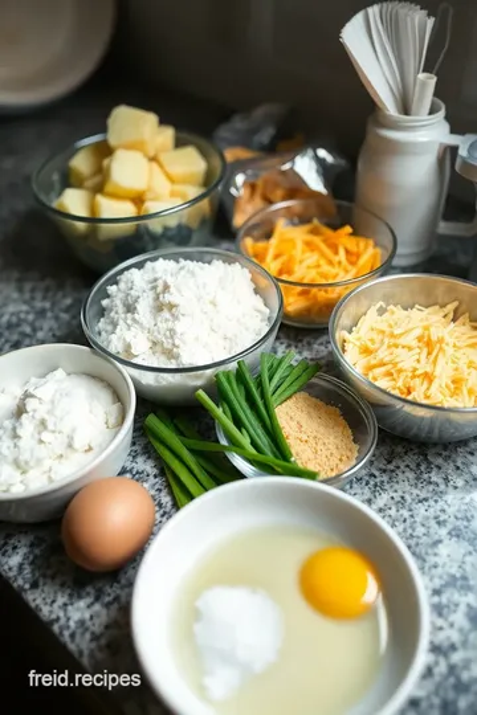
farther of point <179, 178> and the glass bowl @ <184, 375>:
Point <179, 178>
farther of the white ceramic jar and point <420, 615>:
The white ceramic jar
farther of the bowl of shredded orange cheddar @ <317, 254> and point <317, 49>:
Point <317, 49>
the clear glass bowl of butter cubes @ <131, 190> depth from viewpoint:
880 mm
